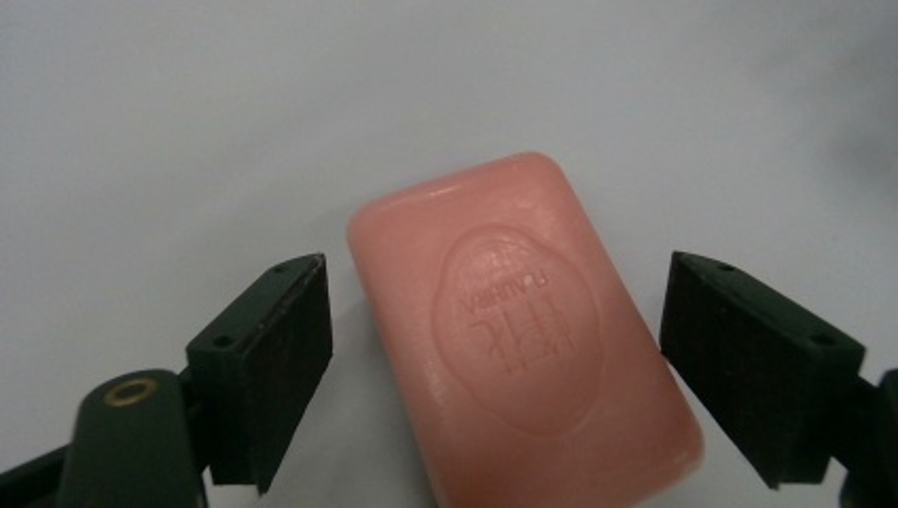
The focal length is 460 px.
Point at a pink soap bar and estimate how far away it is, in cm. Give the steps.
Position in the image: (553, 422)
Edges: (400, 387), (635, 307)
Apparent size = sqrt((635 - 400)**2 + (387 - 307)**2) = 248 px
Actual size ~ 5.2 cm
Depth = focal length * actual size / apparent size = 460 * 5.2 / 248 = 9.6 cm
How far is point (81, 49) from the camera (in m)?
0.149
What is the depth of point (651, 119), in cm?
14.5
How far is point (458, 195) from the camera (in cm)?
10.6
